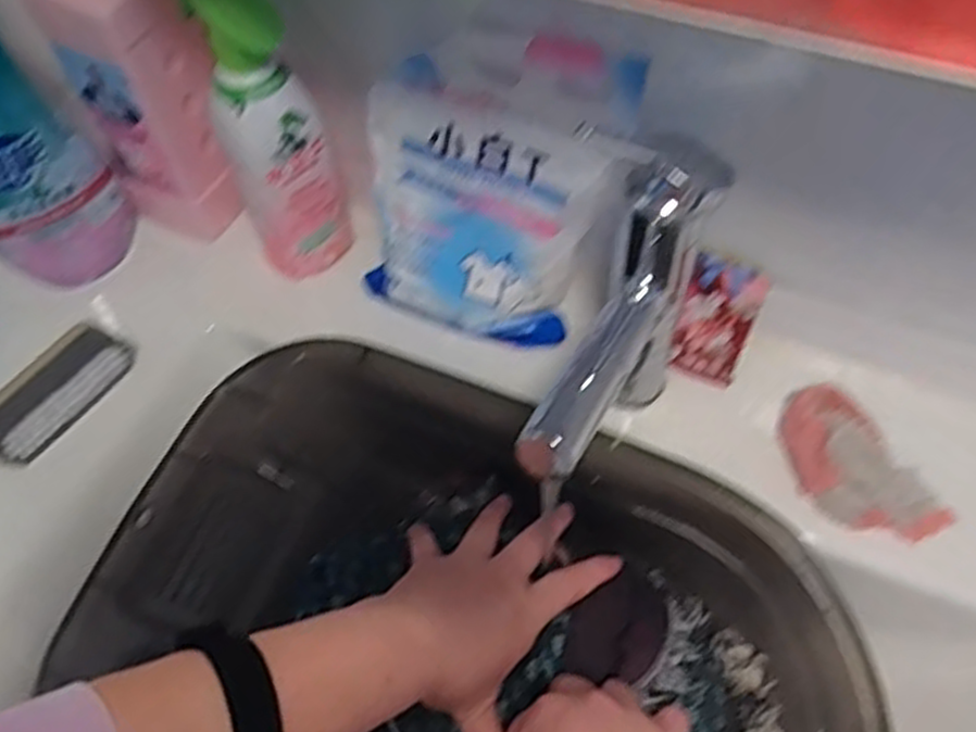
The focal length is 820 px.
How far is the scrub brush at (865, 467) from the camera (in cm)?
49.9
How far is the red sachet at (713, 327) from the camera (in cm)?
53.9
